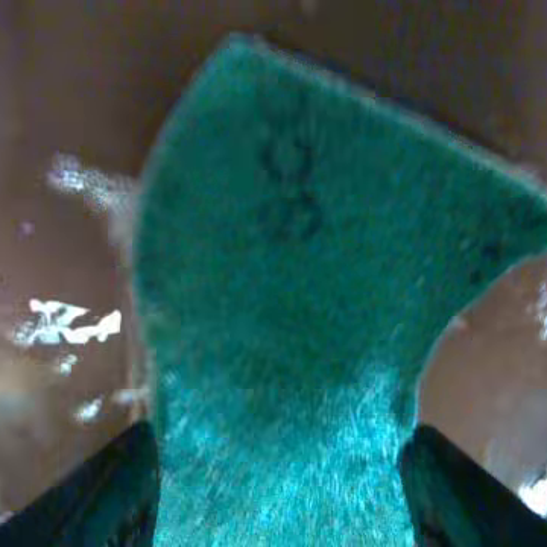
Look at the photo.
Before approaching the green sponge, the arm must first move 1.2 cm to the right and 3.6 cm up.
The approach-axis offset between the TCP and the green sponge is 2.9 cm.
